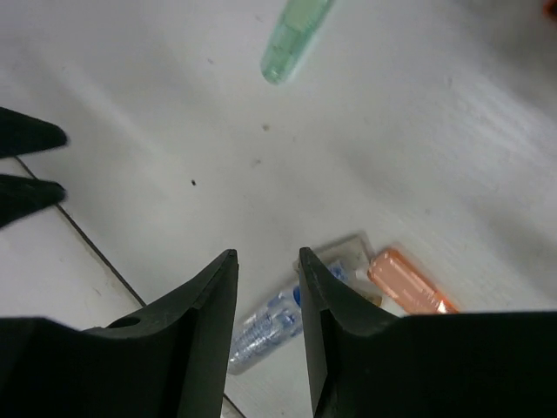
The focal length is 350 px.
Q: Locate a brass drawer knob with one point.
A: I'd need a view that shows the brass drawer knob, and this one doesn't.
